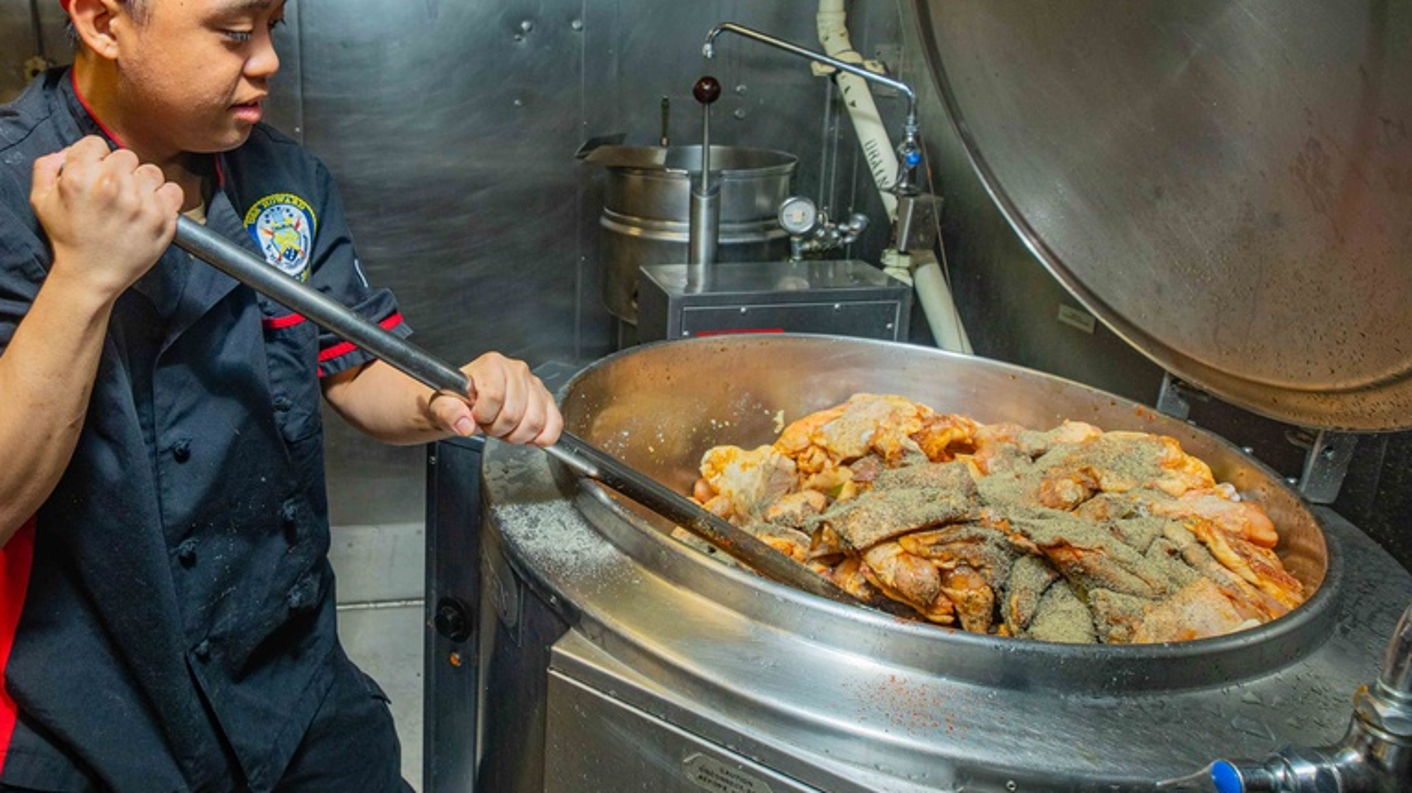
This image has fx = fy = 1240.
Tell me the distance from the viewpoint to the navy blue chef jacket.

Approx. 114.5 cm

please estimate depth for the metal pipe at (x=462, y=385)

Approx. 112.7 cm

